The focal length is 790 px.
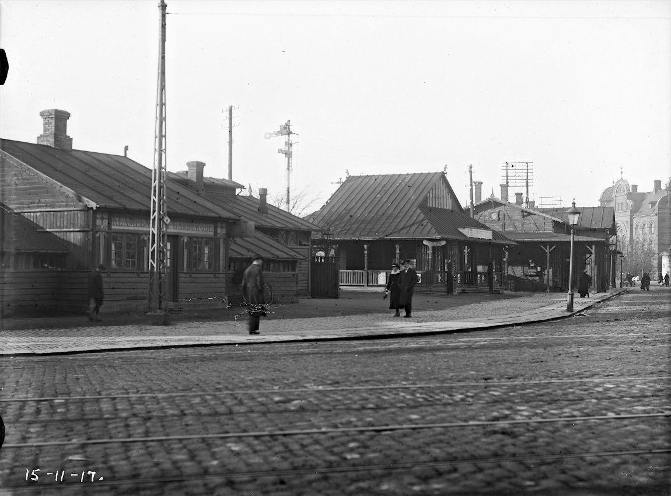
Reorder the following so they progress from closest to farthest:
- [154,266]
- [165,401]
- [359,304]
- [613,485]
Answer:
[613,485], [165,401], [154,266], [359,304]

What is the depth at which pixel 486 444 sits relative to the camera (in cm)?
637

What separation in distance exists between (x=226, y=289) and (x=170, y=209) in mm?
4364

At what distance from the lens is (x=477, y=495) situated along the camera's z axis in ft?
16.4

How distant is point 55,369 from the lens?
11234 millimetres

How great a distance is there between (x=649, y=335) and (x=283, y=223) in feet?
70.2

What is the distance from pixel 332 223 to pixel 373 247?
3431 mm

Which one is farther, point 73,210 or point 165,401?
point 73,210

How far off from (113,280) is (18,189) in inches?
172

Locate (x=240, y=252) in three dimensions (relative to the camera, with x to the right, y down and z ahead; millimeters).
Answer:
(-3550, 163, 29219)

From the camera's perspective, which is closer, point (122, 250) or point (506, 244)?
point (122, 250)

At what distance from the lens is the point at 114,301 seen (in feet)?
74.3

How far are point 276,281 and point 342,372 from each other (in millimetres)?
19319

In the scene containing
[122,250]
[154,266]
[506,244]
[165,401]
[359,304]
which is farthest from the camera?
[506,244]

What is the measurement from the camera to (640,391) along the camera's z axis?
919 centimetres

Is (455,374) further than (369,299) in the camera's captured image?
No

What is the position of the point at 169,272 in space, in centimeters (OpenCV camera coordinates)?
(-524, 78, 2477)

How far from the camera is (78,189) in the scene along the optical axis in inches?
897

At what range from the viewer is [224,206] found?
35500 millimetres

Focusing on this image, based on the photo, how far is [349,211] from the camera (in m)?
48.4

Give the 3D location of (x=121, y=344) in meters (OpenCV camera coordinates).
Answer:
(-4.01, 1.81, 14.73)

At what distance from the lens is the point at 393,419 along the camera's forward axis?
7.40 m

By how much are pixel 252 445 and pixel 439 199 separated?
145 ft
